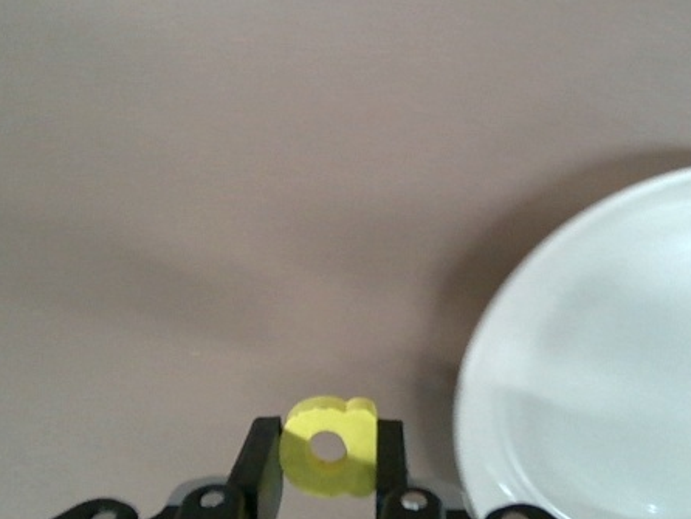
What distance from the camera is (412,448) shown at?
0.26m

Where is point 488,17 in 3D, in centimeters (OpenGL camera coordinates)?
(5.1, 8.6, -20.9)

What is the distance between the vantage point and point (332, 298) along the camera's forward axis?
246 mm

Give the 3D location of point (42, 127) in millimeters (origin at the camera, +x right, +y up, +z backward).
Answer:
(-118, 52, -236)

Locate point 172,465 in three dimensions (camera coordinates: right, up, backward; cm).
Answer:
(-7.8, -9.3, -27.8)

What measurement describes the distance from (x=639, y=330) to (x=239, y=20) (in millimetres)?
194

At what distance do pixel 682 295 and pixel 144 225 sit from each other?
214mm

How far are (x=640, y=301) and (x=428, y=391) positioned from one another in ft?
0.30

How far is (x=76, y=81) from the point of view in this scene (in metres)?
0.23

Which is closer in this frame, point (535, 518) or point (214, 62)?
point (535, 518)

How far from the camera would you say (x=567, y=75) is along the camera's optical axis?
0.695ft

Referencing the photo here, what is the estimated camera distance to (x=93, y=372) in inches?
10.53

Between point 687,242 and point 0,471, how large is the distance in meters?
0.32

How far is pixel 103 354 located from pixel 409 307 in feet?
0.44

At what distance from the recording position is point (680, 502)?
0.836ft

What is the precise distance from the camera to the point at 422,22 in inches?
8.33

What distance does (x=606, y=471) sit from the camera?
0.25 metres

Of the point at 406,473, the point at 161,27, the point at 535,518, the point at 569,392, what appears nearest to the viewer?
the point at 535,518

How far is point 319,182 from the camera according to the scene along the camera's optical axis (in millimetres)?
233

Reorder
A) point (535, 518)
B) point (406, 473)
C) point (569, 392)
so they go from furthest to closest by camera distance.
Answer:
point (569, 392)
point (406, 473)
point (535, 518)

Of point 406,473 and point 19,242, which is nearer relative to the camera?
point 406,473

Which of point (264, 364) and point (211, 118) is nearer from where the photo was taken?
point (211, 118)

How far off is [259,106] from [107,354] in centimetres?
12.7
